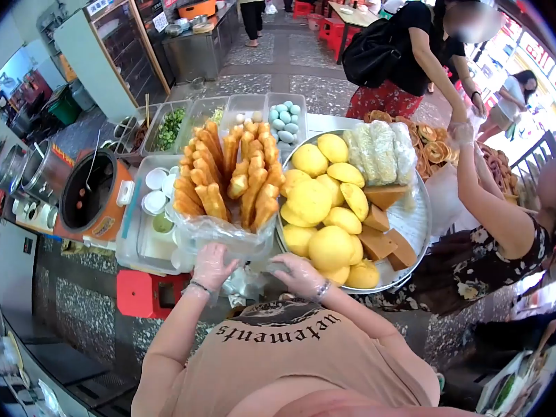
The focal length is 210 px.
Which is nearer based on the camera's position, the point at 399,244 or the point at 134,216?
the point at 399,244

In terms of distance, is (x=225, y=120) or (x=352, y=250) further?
(x=225, y=120)

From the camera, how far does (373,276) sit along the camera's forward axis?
510mm

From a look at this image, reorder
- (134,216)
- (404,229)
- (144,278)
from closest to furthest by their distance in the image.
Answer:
(404,229) → (134,216) → (144,278)

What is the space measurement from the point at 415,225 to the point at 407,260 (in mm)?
178

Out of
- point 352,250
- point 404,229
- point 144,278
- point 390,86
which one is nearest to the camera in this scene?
point 352,250

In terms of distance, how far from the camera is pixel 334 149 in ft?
2.041

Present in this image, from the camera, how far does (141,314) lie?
0.908m

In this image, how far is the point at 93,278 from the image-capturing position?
1.362 m

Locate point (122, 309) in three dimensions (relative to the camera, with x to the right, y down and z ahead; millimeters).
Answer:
(-885, 575, 878)

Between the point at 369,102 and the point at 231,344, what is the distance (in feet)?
4.119

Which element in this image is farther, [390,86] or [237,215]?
[390,86]

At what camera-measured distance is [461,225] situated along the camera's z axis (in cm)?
68.6

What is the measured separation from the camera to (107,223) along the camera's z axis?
597 millimetres

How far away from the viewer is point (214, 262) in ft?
1.542

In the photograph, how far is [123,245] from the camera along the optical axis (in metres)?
0.633

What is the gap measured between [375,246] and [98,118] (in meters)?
3.569

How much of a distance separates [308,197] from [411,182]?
0.365 metres

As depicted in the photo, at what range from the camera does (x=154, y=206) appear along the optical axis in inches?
29.40

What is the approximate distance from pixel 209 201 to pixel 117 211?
41.1cm

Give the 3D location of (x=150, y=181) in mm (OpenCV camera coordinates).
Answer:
(-509, -111, 746)

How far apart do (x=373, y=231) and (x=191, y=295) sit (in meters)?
0.495

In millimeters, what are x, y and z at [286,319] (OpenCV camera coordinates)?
(16, 180, 312)
